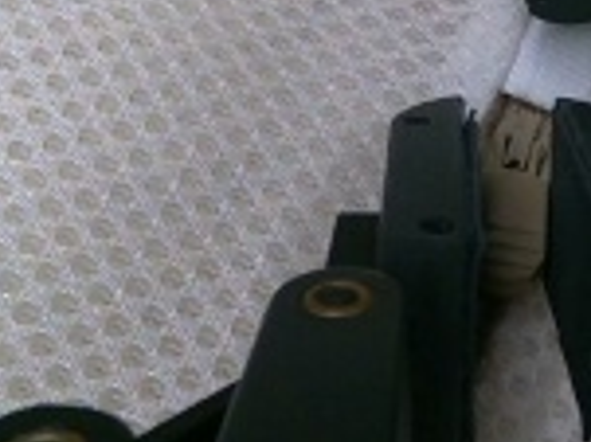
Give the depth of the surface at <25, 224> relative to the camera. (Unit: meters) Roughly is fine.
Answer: 0.12
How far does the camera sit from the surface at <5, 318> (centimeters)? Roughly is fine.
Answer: 11
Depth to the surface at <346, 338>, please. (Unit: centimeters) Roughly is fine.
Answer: 6
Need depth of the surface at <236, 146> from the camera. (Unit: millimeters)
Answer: 117
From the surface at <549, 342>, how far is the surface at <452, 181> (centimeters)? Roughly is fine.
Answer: 4
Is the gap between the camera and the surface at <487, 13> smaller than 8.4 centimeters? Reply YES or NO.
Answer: NO.
